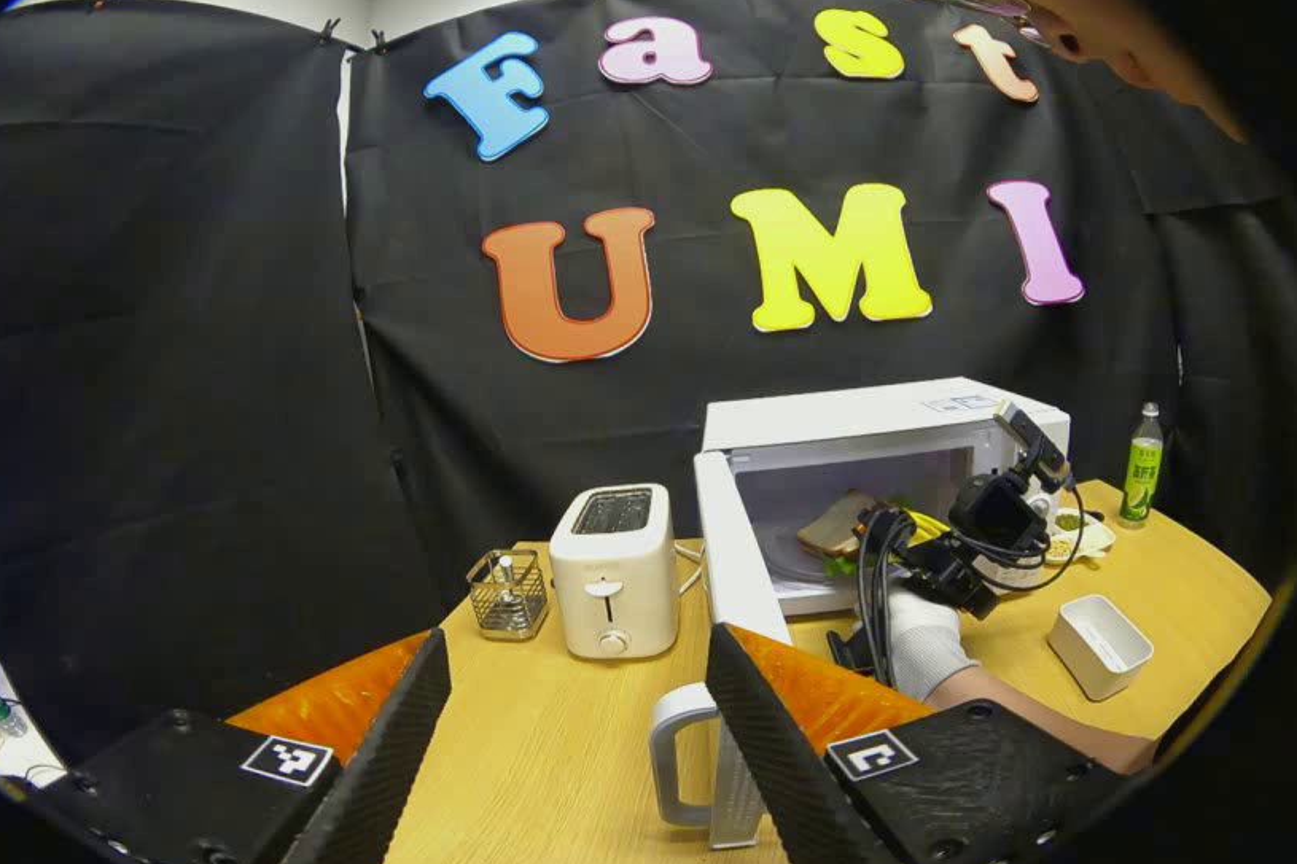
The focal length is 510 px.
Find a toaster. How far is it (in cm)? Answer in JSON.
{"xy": [615, 572], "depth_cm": 48.1}
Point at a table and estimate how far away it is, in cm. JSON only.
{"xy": [546, 794], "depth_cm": 31.5}
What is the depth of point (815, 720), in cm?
8.4
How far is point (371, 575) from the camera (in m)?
0.853
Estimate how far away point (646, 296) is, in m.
0.865
